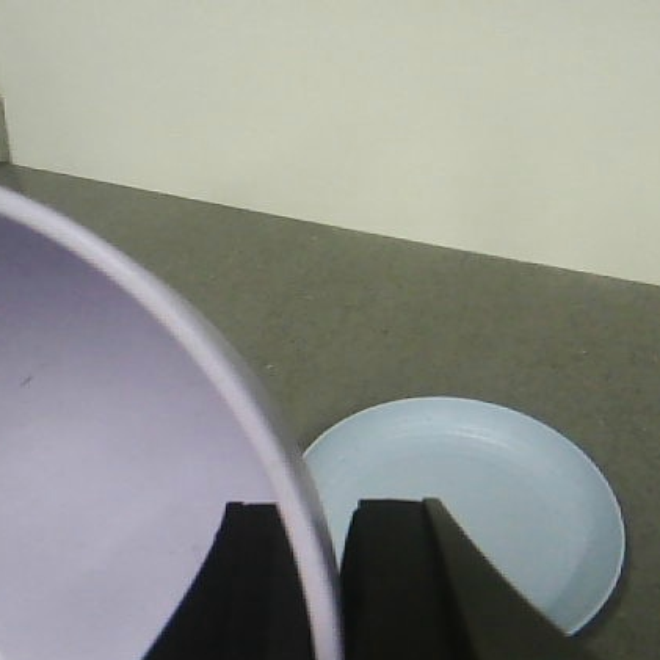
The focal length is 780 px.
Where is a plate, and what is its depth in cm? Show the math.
Location: (536, 505)
Edge pixels: (311, 446), (624, 549)
Apparent size = sqrt((624 - 311)^2 + (549 - 446)^2) = 330 px
Real size: about 22.0 cm
Depth = focal length * real size / apparent size = 780 * 22.0 / 330 = 52.0 cm
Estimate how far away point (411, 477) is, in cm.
56.1
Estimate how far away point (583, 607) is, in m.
0.47
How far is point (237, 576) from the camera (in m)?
0.09
